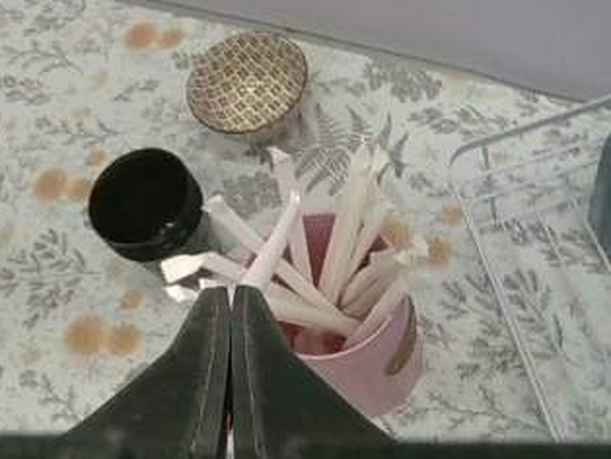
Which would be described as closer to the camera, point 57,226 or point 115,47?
point 57,226

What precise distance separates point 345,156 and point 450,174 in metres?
0.107

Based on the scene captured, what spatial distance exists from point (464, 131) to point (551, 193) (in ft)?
0.318

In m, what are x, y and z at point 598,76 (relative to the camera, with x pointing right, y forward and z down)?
(0.255, 0.687, -0.134)

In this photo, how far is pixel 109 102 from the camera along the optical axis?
81.5 cm

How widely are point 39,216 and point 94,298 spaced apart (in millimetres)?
122

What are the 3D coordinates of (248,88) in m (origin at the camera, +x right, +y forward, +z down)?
(-0.056, 0.737, -0.137)

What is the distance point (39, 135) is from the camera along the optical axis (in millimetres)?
818

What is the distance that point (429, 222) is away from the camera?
0.672 m

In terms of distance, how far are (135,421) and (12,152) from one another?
801 mm

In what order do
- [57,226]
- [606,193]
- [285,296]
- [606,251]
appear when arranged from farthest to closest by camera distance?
[57,226], [606,251], [606,193], [285,296]

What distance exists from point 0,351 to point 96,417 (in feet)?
2.238

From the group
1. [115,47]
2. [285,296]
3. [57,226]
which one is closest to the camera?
[285,296]

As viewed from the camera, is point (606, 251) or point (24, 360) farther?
point (24, 360)

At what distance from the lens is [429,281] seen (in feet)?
2.122

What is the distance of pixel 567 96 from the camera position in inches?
27.81

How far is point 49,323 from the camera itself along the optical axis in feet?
2.320

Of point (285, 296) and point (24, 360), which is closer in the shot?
point (285, 296)

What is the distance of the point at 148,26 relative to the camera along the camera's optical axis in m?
0.855

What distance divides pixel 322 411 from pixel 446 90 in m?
0.670

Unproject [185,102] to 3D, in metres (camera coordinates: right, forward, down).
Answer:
(-0.126, 0.792, -0.134)

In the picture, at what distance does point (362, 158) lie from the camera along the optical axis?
1.564ft

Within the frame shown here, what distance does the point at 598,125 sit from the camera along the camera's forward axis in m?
0.678
